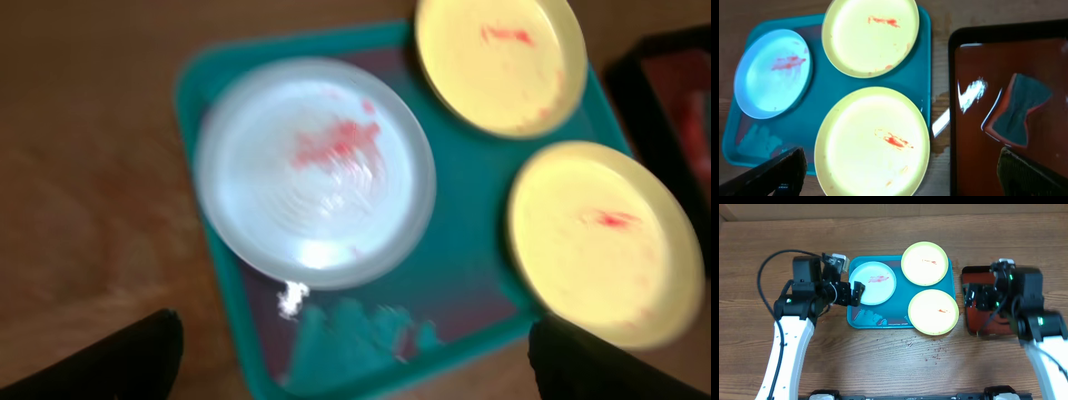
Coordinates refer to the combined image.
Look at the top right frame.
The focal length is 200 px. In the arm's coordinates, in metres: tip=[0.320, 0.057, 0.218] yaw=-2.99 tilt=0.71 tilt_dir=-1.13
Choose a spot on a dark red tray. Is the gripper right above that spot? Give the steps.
Dark red tray: pixel (964, 159)
Spot straight below the gripper: (936, 141)
Gap right in the picture ~ 0.040 m
Gap up in the picture ~ -0.023 m
Picture right, in the arm's axes = (cos(yaw), sin(yaw)) = (cos(-2.99), sin(-2.99)) = (-0.989, -0.151)
Picture up, in the arm's axes = (-sin(yaw), cos(yaw)) = (0.151, -0.989)
Move = gap right * picture right + gap up * picture up = 0.040 * (-0.989, -0.151) + (-0.023) * (0.151, -0.989) = (-0.043, 0.017) m
New position = tip + move = (0.320, 0.057) + (-0.043, 0.017) = (0.277, 0.074) m
Distance to move = sqrt((-0.043)**2 + 0.017**2) = 0.046 m
Lined up (within 0.02 m)? 0.046 >= 0.02, so no
